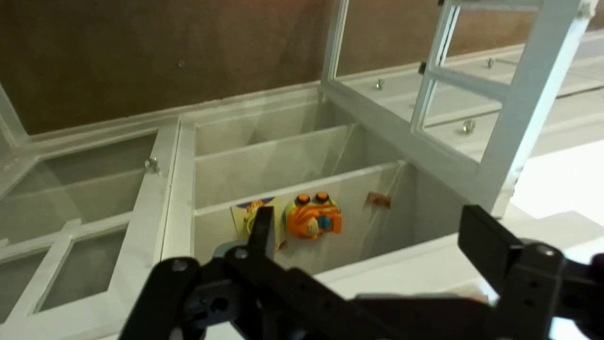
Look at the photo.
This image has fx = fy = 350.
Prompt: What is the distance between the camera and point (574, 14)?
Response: Point (574, 14) sits about 42.5 centimeters away.

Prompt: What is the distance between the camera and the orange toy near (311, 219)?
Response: The orange toy near (311, 219) sits about 73.8 centimeters away.

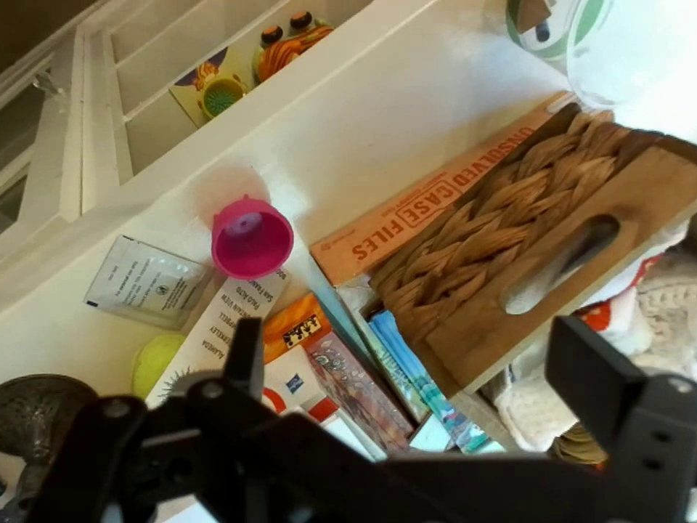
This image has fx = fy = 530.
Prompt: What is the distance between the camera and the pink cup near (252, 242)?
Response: The pink cup near (252, 242) sits about 39.8 centimeters away.

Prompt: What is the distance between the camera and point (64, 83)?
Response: Point (64, 83) sits about 78.9 centimeters away.

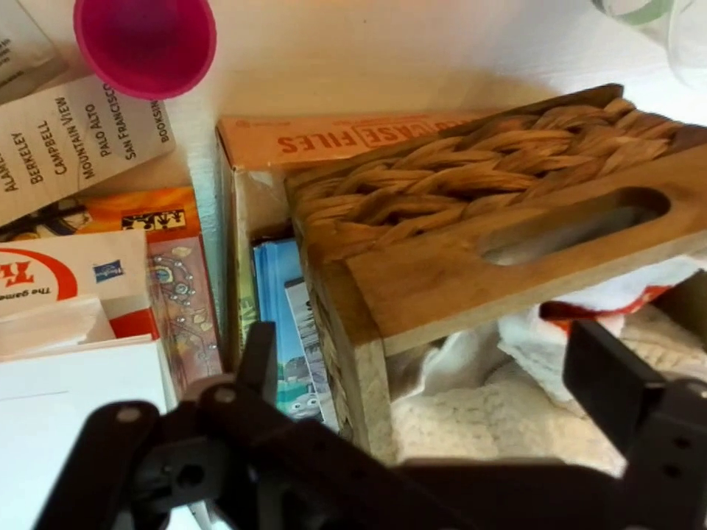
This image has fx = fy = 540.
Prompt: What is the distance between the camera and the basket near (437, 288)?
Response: The basket near (437, 288) sits about 18.9 centimeters away.

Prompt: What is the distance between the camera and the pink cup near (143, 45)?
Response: The pink cup near (143, 45) sits about 25.7 centimeters away.

